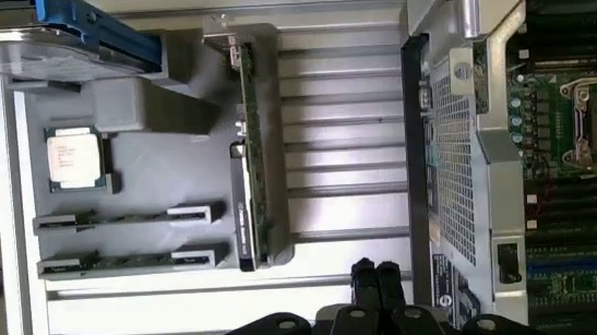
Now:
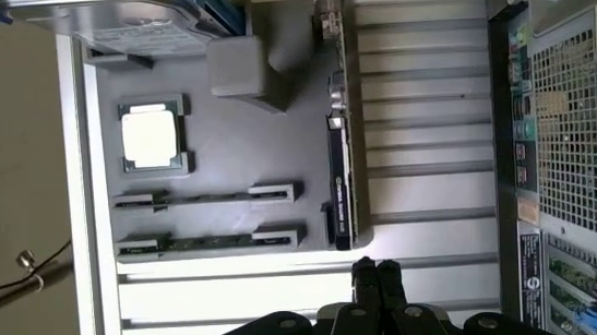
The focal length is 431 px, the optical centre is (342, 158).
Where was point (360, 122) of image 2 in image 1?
[279, 145]
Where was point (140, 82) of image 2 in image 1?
[68, 105]
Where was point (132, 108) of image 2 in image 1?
[57, 131]
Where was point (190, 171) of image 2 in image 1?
[116, 192]
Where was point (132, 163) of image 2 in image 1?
[58, 184]
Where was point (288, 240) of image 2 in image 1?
[207, 259]
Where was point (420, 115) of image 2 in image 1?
[339, 137]
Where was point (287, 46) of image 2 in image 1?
[208, 72]
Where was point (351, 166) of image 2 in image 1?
[254, 191]
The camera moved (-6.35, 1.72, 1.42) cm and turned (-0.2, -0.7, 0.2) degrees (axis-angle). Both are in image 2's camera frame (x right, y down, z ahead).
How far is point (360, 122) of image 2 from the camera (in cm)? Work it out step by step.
Same point in image 1: (279, 145)
Lens distortion: small
Corrected for the turn = (279, 145) rotated by (0.2, 0.7, -0.2) degrees = (284, 144)
Shift in x = 284 - 360 = -76 px
Pixels from centre = 284 - 342 = -58 px
Depth = (focal length * move right - pixels from centre * move ahead) / shift = (431 * (-6.35) - (-58) * 1.42) / (-76) = (-2736.85 - (-82.36)) / (-76) = -2654.49 / (-76) = 34.9 cm
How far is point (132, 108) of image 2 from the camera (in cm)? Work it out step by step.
Same point in image 1: (57, 131)
Lens distortion: small
Corrected for the turn = (57, 131) rotated by (0.2, 0.7, -0.2) degrees = (64, 131)
Shift in x = 64 - 132 = -68 px
Pixels from centre = 64 - 342 = -278 px
Depth = (focal length * move right - pixels from centre * move ahead) / shift = (431 * (-6.35) - (-278) * 1.42) / (-68) = (-2736.85 - (-394.76)) / (-68) = -2342.09 / (-68) = 34.4 cm
